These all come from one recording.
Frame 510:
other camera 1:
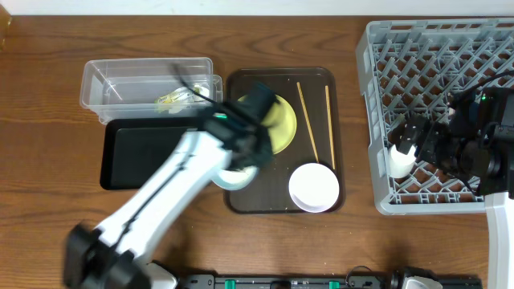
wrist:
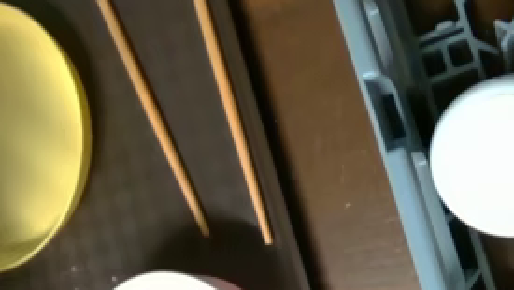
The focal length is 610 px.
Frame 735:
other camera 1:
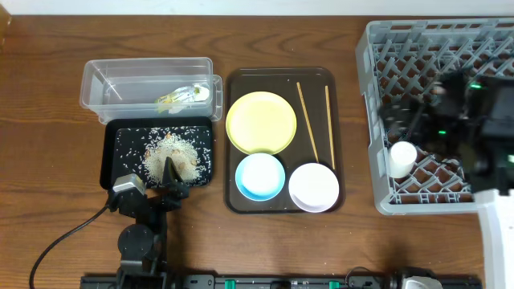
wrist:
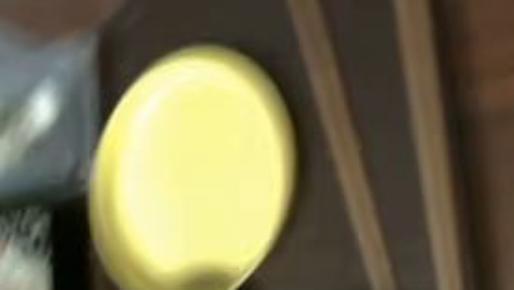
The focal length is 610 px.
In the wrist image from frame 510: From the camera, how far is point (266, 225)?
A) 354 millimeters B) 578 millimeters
A) 354 millimeters
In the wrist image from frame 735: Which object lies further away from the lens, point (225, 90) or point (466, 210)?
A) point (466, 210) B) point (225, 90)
B) point (225, 90)
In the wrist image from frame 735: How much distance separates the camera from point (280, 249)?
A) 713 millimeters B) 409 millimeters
B) 409 millimeters
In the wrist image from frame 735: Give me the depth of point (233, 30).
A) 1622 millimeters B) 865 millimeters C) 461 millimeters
C) 461 millimeters
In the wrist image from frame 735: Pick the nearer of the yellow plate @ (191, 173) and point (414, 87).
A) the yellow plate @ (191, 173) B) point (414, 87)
B) point (414, 87)
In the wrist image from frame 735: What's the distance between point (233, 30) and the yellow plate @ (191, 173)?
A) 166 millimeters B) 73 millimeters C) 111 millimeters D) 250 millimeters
C) 111 millimeters
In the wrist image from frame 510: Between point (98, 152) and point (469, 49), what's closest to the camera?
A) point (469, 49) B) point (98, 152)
A) point (469, 49)
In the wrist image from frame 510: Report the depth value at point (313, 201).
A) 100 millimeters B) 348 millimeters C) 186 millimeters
B) 348 millimeters
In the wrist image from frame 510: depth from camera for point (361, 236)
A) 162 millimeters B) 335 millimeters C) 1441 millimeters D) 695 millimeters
B) 335 millimeters
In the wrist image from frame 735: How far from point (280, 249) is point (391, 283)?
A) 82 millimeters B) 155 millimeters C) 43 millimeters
A) 82 millimeters
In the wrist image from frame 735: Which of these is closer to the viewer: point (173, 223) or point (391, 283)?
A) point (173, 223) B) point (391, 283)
B) point (391, 283)
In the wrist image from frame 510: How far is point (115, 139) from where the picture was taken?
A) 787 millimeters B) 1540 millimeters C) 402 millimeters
C) 402 millimeters
